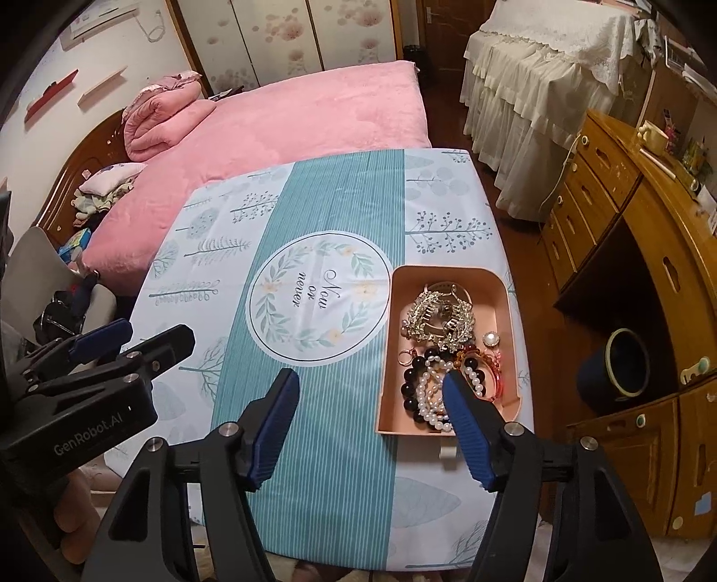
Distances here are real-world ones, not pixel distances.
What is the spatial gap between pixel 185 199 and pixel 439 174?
0.880 metres

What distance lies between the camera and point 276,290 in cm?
36.2

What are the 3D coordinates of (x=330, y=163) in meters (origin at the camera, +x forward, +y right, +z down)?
(0.493, -0.082, -0.290)

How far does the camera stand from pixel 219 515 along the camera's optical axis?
4.5cm

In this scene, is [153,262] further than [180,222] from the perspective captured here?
No

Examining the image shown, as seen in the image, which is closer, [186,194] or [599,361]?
[599,361]

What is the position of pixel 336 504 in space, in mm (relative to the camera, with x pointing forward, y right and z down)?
(229, -36, 203)

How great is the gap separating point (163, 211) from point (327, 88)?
104.5 cm

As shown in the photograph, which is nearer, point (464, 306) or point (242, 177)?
point (464, 306)

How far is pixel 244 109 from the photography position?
3.981ft

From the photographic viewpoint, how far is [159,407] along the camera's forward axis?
0.297m

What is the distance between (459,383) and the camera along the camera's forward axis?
0.105m

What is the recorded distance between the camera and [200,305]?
37.0 cm

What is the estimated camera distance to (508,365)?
0.248 metres

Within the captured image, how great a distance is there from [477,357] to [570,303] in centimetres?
96.0

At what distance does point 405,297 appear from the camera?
12.59 inches

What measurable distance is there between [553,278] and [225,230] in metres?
1.236

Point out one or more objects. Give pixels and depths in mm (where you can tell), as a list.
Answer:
- pink tray (448,271): 295 mm
- pearl bracelet (429,394)
- dark bin (625,362)
- red bracelet (494,370)
